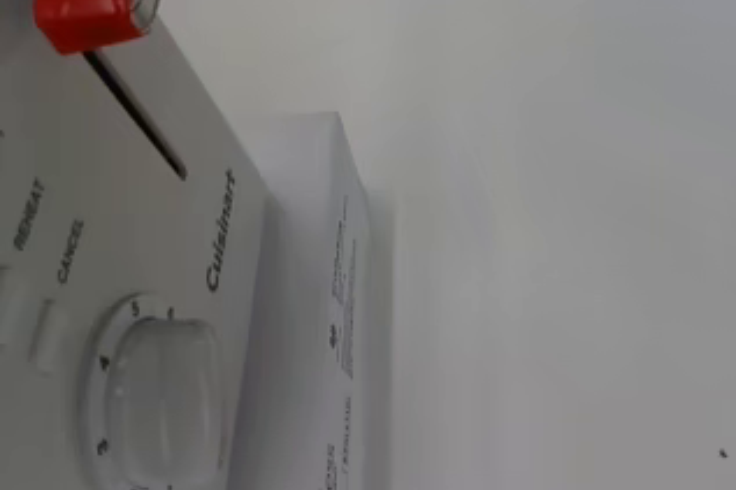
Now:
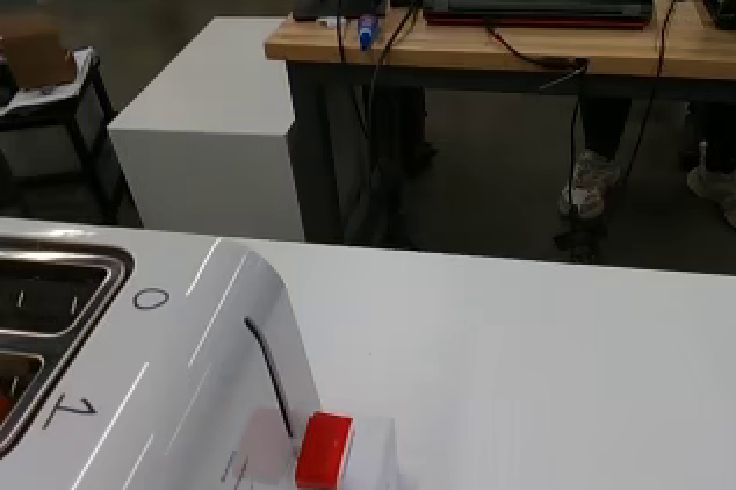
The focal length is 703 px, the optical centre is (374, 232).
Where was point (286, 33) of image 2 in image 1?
out of view
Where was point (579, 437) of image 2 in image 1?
[587, 92]
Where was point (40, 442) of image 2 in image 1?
out of view
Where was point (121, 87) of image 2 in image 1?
out of view
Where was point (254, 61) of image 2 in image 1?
out of view
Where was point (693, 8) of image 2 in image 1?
out of view
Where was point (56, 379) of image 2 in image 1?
out of view
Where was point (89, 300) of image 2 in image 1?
out of view
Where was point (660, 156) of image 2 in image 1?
out of view
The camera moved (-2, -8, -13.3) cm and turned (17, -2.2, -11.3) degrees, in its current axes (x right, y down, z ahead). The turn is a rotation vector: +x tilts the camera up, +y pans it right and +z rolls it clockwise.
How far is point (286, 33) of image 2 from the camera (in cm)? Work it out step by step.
Same point in image 1: out of view, so can't triangulate
Depth by eye ~ 121.7 cm
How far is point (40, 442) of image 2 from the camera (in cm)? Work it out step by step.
Same point in image 1: out of view, so can't triangulate
Depth by eye ~ 21.8 cm
